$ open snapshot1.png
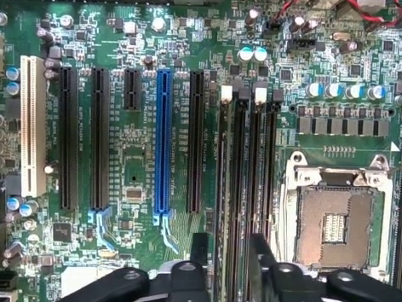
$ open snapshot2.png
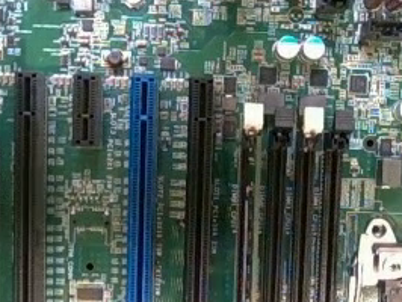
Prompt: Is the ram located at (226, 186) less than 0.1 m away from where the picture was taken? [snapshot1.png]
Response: nope

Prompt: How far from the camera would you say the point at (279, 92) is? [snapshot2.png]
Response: 0.219 m

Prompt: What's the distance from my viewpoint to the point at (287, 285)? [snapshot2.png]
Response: 0.218 m

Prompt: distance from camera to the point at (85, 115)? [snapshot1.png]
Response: 0.218 m

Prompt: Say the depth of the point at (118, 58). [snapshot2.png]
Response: 0.220 m

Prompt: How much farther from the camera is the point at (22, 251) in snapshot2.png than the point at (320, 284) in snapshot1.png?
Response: 0.110 m

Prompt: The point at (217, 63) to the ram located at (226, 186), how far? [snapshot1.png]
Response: 0.081 m

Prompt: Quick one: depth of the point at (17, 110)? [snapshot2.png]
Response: 0.213 m

